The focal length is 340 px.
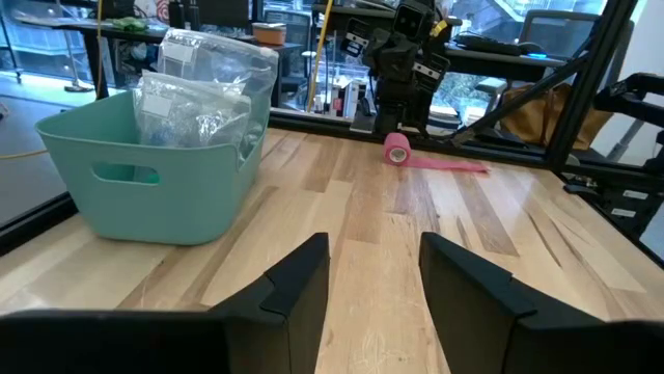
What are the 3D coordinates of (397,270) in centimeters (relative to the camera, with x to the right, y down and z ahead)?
(6.9, 8.7, 36.8)

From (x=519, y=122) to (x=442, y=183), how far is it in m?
1.284

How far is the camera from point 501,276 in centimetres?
7.3

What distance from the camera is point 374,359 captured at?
0.873 feet

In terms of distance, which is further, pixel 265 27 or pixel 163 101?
pixel 265 27

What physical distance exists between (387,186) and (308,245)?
18.75 inches

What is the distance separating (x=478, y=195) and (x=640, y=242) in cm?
22.5

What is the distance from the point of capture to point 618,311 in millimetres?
348

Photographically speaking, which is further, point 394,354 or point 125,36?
point 125,36

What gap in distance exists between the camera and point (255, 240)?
38.8cm

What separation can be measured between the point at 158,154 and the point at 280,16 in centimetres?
333.1

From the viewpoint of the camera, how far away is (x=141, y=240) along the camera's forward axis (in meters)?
0.354

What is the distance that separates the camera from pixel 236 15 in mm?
2791

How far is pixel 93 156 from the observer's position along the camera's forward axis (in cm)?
29.5

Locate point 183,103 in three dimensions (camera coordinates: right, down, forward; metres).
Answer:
(-0.174, -0.101, 0.385)

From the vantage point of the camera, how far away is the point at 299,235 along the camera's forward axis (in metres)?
0.408

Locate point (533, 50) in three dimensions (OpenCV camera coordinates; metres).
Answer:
(0.663, -0.468, 1.109)

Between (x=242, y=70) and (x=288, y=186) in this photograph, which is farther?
(x=288, y=186)

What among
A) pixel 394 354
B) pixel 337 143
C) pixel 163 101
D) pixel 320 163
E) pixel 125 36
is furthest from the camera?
pixel 125 36

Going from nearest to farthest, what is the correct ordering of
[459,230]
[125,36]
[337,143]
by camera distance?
[459,230] → [337,143] → [125,36]

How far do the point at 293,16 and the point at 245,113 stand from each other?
3.236m

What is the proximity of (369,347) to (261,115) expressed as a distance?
1.125 ft

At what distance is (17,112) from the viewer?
9.913 feet
